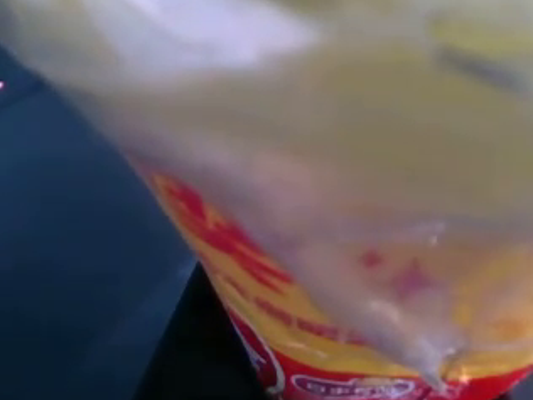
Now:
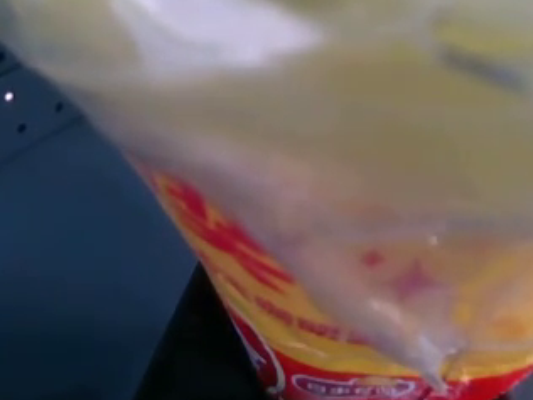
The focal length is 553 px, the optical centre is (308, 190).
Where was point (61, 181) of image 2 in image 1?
[40, 136]
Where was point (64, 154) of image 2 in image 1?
[44, 111]
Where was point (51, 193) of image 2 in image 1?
[30, 147]
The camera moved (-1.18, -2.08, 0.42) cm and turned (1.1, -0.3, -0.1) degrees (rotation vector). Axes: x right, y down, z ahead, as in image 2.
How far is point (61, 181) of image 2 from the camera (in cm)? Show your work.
Match in image 1: (40, 136)
Lens distortion: small
Corrected for the turn = (40, 136) rotated by (-1.1, 0.3, 0.1) degrees = (44, 146)
Disparity in y = 146 - 181 = -35 px
Pixels from centre = 146 - 190 = -44 px
Depth = (focal length * move down - pixels from centre * move ahead) / disparity = (553 * (-2.08) - (-44) * 0.42) / (-35) = (-1150.24 - (-18.48)) / (-35) = -1131.76 / (-35) = 32.3 cm
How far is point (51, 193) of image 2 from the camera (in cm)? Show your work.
Match in image 1: (30, 147)
Lens distortion: small
Corrected for the turn = (30, 147) rotated by (-1.1, 0.3, 0.1) degrees = (34, 157)
Disparity in y = 157 - 193 = -36 px
Pixels from centre = 157 - 190 = -33 px
Depth = (focal length * move down - pixels from centre * move ahead) / disparity = (553 * (-2.08) - (-33) * 0.42) / (-36) = (-1150.24 - (-13.86)) / (-36) = -1136.38 / (-36) = 31.6 cm
